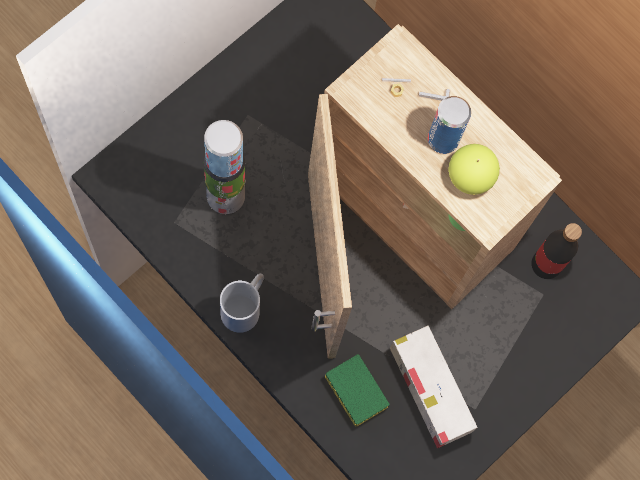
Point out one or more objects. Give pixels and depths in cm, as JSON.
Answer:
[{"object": "mug", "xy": [241, 304], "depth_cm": 271.5}, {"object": "box", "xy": [433, 386], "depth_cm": 262.6}]

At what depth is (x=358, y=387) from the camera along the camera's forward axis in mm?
2656

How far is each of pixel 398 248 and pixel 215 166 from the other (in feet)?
1.44

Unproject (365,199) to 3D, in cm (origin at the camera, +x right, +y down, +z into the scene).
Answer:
(8.8, -7.8, 277.2)

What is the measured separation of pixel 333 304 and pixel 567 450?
138.0 centimetres

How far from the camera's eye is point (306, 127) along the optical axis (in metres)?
2.82

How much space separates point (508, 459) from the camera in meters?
3.62

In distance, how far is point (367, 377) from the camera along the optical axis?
266.2 centimetres

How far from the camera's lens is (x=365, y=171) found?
2641 millimetres

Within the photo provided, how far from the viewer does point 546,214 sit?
2799 mm

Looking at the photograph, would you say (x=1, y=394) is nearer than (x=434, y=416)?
No

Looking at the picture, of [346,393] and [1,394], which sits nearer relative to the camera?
[346,393]

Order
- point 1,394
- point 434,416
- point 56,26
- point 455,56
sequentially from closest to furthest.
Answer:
point 56,26
point 434,416
point 455,56
point 1,394

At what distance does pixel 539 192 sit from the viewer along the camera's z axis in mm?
2354

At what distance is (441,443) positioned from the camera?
102.53 inches

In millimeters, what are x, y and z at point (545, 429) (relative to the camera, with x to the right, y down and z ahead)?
(573, 481, 3643)

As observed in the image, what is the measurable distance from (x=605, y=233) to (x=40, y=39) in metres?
1.60

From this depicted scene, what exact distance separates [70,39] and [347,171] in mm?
608
